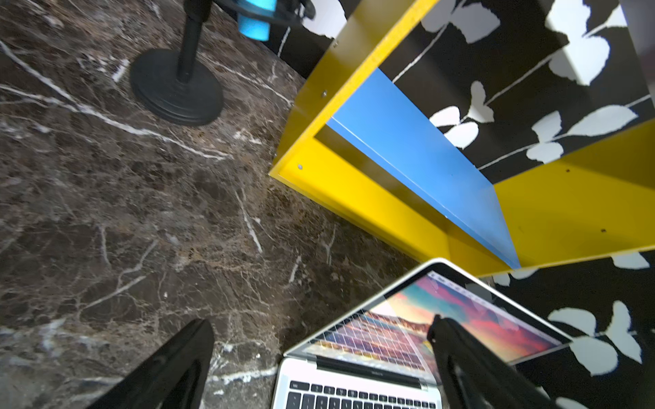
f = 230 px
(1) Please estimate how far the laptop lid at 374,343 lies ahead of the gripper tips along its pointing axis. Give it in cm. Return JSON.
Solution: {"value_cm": 9.5}
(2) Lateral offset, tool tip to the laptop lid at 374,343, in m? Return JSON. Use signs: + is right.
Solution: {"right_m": 0.057}
